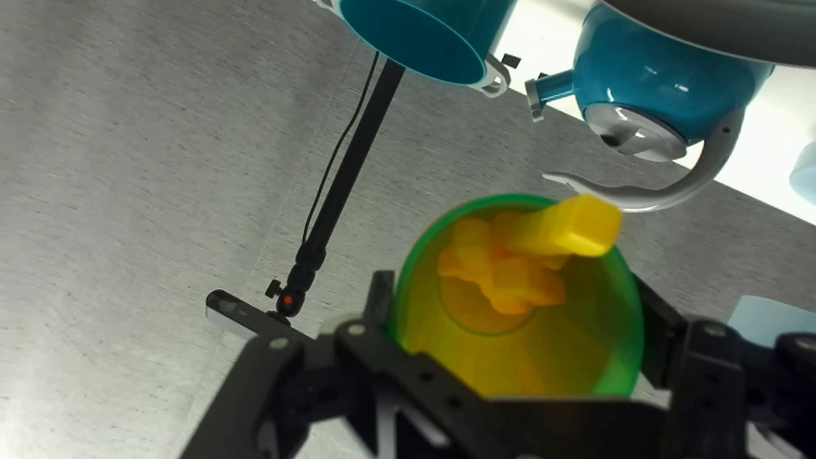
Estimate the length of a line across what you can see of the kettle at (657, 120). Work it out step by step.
True span ≈ 12.9 cm
Opposite edges: (550, 75), (731, 151)
Apparent span = √((731 - 550)² + (151 - 75)²) = 196 px
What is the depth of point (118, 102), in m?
1.07
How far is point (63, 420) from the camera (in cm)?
113.9
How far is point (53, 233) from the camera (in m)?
1.11
